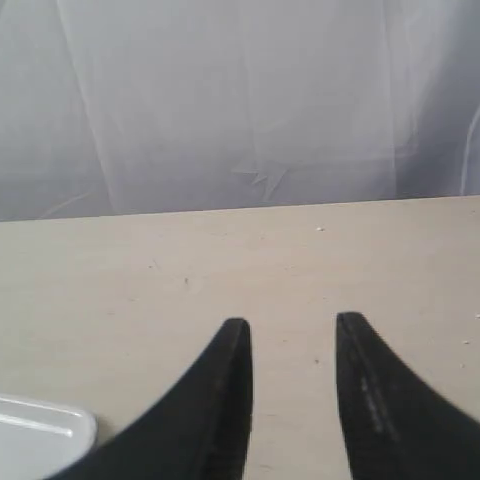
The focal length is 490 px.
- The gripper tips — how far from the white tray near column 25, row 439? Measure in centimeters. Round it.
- ~33cm.
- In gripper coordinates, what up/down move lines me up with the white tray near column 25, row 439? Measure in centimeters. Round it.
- 20cm down.
